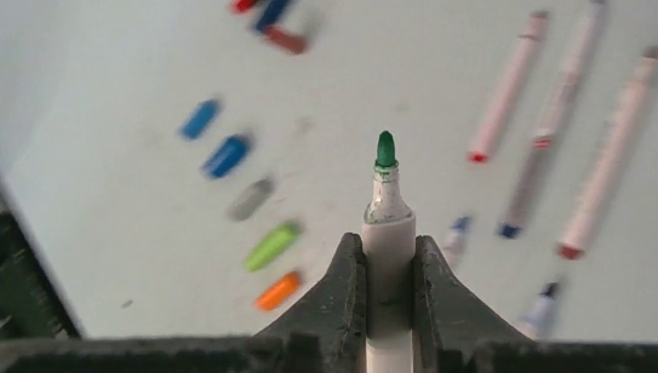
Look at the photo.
Prompt: Quick one: the point at (381, 208) or the point at (336, 342), which is farther out from the camera?
Response: point at (381, 208)

Prompt: So how far is the point at (627, 248) from the point at (336, 342), in m? Digits only.
Response: 0.218

Prompt: Now find how far the point at (467, 190) is from the point at (601, 145). (Unit: m) Digits only.
Response: 0.075

Prompt: For this image, determine the depth of the point at (169, 210). (Unit: m) Digits only.
Response: 0.414

